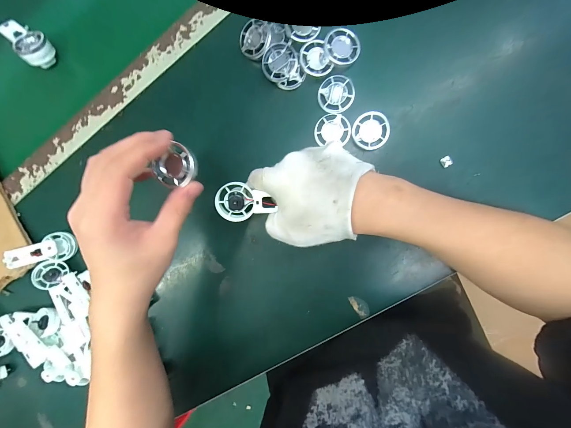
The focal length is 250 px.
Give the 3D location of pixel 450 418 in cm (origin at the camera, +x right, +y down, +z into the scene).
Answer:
(15.4, 19.1, 23.7)

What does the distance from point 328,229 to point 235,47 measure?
9.61 inches

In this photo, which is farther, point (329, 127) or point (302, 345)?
point (302, 345)

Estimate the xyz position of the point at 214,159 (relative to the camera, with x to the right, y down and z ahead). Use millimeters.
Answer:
(-93, -71, 333)

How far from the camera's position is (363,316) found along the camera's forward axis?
0.308 meters

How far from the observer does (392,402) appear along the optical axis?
291 millimetres

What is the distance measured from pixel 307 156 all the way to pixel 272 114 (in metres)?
0.120

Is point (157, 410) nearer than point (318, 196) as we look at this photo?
No

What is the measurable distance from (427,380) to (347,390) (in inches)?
3.86

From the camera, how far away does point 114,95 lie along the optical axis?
34.3 centimetres

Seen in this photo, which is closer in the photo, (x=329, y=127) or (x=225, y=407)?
(x=329, y=127)

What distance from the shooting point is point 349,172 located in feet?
0.717

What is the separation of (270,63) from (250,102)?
0.053 metres

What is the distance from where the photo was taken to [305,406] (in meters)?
0.330

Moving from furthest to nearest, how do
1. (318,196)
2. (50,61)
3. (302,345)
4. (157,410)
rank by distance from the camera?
(50,61)
(302,345)
(157,410)
(318,196)

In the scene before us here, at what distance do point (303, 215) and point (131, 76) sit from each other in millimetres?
307

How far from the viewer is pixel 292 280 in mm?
331

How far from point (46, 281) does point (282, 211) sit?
1.227 feet

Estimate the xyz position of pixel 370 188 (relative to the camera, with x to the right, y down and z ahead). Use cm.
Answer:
(7.2, -2.2, 21.4)

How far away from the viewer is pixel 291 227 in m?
0.229

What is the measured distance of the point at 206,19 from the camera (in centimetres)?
31.2

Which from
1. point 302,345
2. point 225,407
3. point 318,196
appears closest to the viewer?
point 318,196

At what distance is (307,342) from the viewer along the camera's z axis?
1.052 ft
